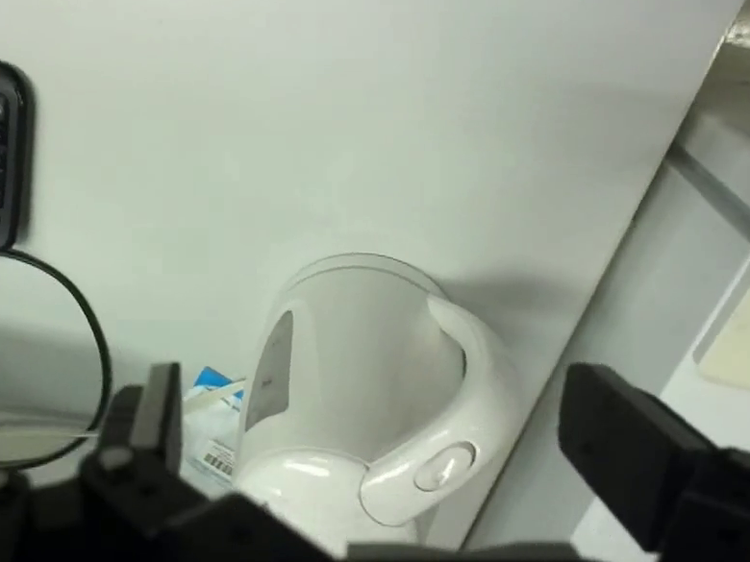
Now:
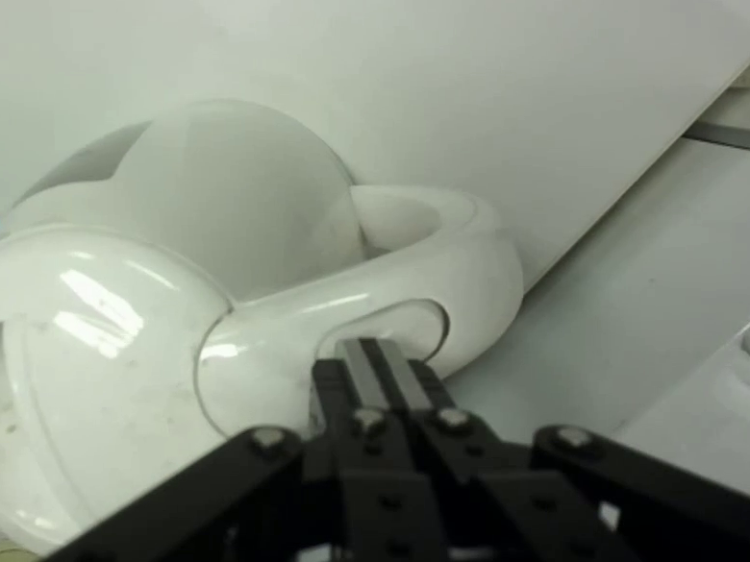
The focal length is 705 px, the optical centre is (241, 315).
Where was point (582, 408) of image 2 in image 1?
hidden
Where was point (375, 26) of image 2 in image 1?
[407, 182]
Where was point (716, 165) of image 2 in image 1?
[679, 200]
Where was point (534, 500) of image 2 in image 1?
on the gripper
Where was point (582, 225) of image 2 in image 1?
[604, 255]
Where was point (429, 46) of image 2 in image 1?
[447, 182]
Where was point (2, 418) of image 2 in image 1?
hidden
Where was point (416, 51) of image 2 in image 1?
[440, 187]
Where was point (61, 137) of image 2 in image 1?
[233, 309]
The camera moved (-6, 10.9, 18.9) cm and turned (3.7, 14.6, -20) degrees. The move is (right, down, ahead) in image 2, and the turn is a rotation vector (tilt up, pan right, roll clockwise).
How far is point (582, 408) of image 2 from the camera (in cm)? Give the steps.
Match in image 1: hidden, so can't triangulate
Estimated depth ≈ 30.5 cm
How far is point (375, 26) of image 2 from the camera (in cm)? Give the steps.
Match in image 1: (407, 182)
Lens distortion: small
Corrected for the turn = (407, 182) rotated by (-3.7, -14.6, 20) degrees = (253, 263)
Parallax in y = 263 - 26 = 237 px
Pixels from centre = 263 - 315 = -52 px
Depth = (focal length · move down - pixels from centre · move ahead) / parallax = (705 · 10.9 - (-52) · 18.9) / 237 = (7684.5 - (-982.8)) / 237 = 8667.3 / 237 = 36.6 cm
